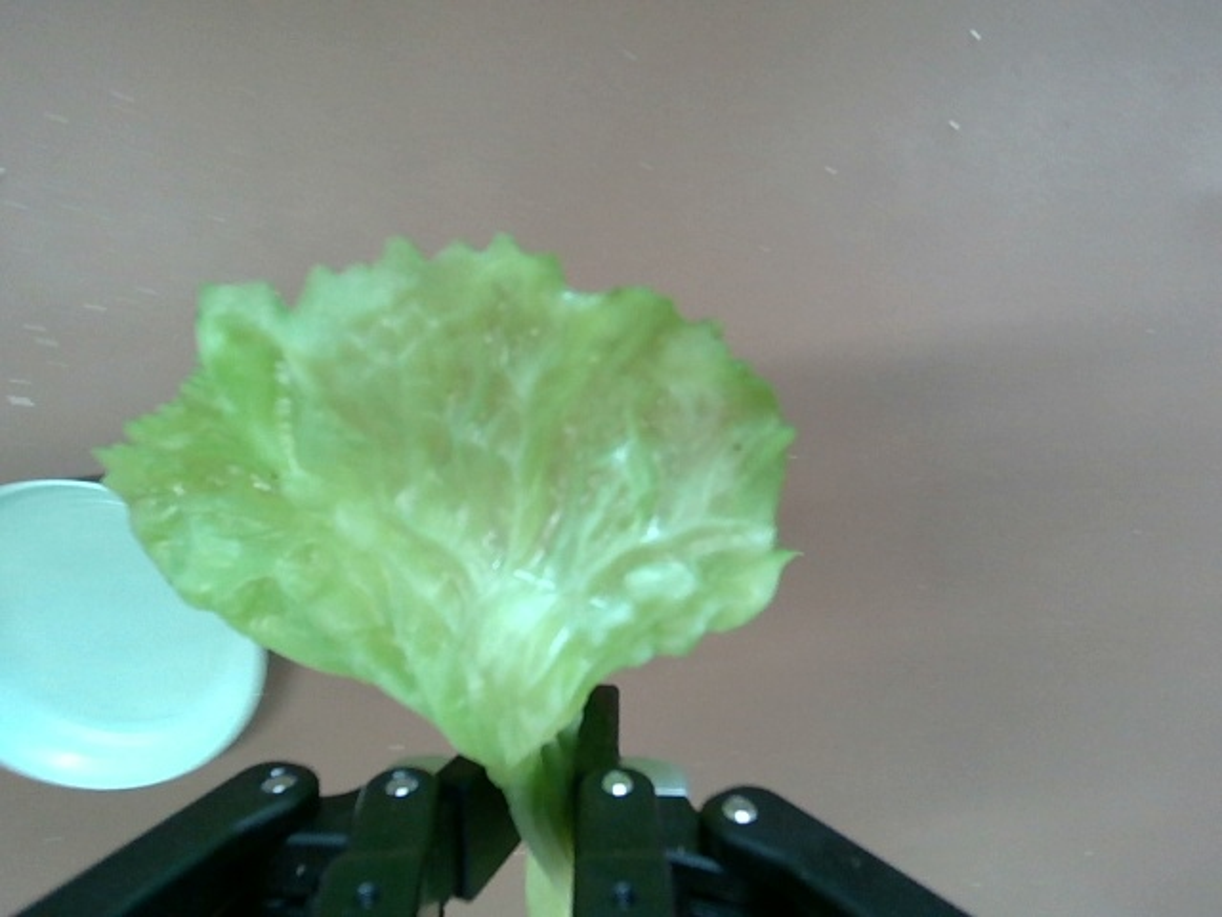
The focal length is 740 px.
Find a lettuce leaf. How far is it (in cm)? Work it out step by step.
Location: (472, 486)
Endpoints: (199, 319), (686, 652)
Size in the image = √((686 - 199)² + (652 - 319)²) = 590 px
Actual size ≈ 10.8 cm
Distance = focal length · actual size / size in the image = 740 · 10.8 / 590 = 13.5 cm
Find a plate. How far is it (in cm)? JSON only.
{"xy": [128, 686], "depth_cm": 46.0}
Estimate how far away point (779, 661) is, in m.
0.48
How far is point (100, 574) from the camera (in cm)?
43.8
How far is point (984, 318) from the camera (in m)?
0.43
